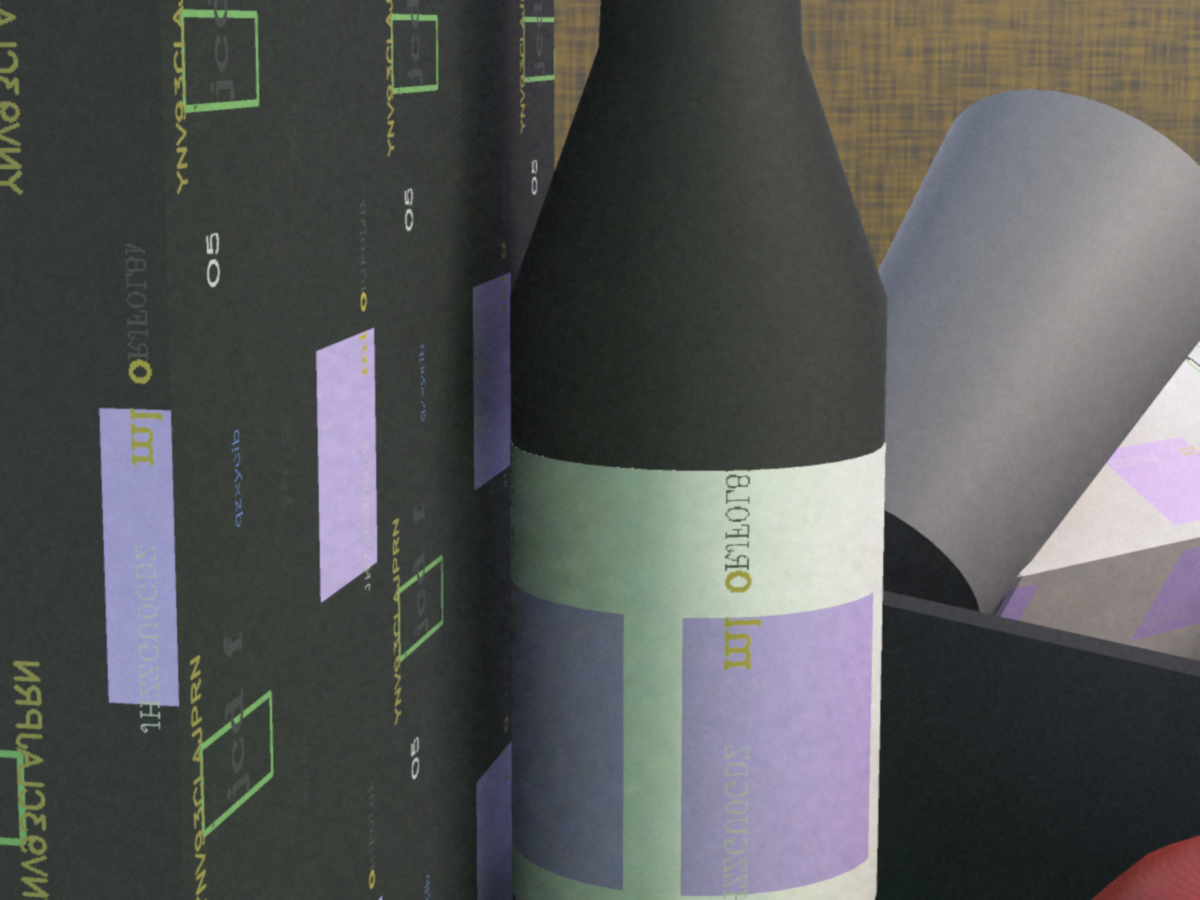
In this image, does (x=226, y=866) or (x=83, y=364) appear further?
(x=226, y=866)

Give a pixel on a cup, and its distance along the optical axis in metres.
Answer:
[1026,330], 0.537 metres

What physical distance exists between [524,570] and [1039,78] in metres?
0.605

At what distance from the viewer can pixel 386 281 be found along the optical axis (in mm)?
351

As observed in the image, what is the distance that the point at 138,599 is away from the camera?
27.5 cm

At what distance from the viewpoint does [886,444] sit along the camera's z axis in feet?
1.729

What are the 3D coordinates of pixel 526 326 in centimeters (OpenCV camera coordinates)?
(-1.1, -1.9, 38.8)

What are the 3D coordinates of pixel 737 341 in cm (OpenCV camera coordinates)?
(2.0, -1.6, 37.1)

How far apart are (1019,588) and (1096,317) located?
61 mm

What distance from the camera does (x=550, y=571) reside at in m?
0.388

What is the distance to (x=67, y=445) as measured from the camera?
27.4 cm

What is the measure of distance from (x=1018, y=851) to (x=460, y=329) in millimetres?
143

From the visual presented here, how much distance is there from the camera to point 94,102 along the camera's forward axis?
10.51 inches

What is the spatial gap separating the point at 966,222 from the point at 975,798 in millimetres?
152

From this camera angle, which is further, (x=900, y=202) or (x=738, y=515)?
(x=900, y=202)

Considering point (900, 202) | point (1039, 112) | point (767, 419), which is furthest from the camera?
point (900, 202)

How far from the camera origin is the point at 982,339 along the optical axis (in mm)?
536

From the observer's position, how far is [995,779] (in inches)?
17.68
